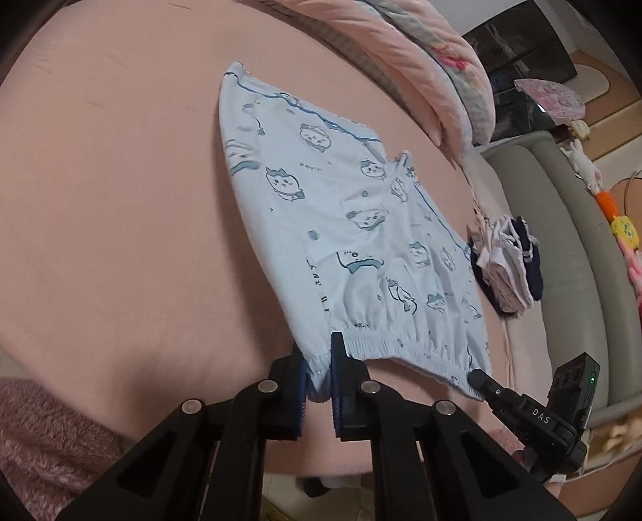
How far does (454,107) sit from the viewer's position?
1.848 feet

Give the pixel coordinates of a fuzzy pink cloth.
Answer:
(48, 441)

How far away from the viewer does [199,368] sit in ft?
0.45

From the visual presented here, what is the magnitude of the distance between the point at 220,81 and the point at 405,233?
1.024 feet

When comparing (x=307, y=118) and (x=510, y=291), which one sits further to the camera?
(x=510, y=291)

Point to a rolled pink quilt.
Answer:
(421, 68)

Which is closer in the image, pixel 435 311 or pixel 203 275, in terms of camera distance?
pixel 203 275

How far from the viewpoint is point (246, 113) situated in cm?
21.9

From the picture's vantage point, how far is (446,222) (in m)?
0.43

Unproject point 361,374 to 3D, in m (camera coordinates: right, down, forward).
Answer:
(0.017, 0.040, 0.090)

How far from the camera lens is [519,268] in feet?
1.32

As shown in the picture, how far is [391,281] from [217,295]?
168mm

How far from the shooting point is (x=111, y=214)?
127mm

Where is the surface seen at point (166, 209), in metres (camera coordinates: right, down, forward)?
(-0.111, -0.045, 0.154)

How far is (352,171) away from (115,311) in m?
0.29

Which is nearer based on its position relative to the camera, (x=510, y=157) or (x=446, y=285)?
(x=446, y=285)

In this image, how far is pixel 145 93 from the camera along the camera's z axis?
0.16 meters

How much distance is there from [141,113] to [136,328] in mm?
197

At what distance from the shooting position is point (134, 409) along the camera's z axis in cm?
10.1

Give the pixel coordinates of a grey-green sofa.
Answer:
(562, 241)

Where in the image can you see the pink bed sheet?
(112, 209)
